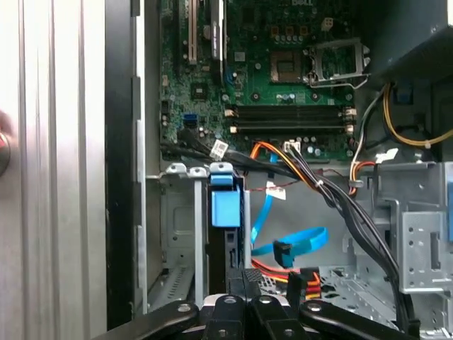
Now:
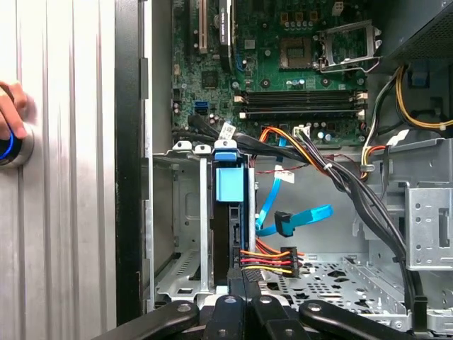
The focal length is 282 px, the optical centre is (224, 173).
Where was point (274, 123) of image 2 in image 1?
[264, 137]
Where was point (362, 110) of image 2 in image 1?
[351, 126]
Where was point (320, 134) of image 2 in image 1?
[310, 148]
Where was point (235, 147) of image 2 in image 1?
[231, 170]
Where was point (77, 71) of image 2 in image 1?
[58, 78]
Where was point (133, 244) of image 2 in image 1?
[125, 273]
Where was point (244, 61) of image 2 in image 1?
[234, 73]
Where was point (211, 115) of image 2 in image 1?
[200, 128]
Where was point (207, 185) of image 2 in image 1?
[202, 209]
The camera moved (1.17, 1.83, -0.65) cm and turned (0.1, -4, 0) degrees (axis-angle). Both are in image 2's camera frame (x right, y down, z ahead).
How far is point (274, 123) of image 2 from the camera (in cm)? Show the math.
In image 1: (264, 137)
Lens distortion: small
With the camera's turn undone = (264, 137) rotated by (-0.1, 4, 0) degrees = (284, 137)
Shift in y = 137 - 123 = 14 px
Pixels from centre = 137 - 173 = -36 px
Depth = (focal length · move down - pixels from centre · move ahead) / shift = (282 · 1.83 - (-36) · (-0.65)) / 14 = (516.06 - 23.4) / 14 = 492.66 / 14 = 35.2 cm
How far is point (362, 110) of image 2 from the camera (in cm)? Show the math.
In image 1: (351, 126)
Lens distortion: small
With the camera's turn undone = (351, 126) rotated by (-0.1, 4, 0) degrees = (375, 125)
Shift in y = 125 - 110 = 15 px
Pixels from centre = 125 - 173 = -48 px
Depth = (focal length · move down - pixels from centre · move ahead) / shift = (282 · 1.83 - (-48) · (-0.65)) / 15 = (516.06 - 31.2) / 15 = 484.86 / 15 = 32.3 cm
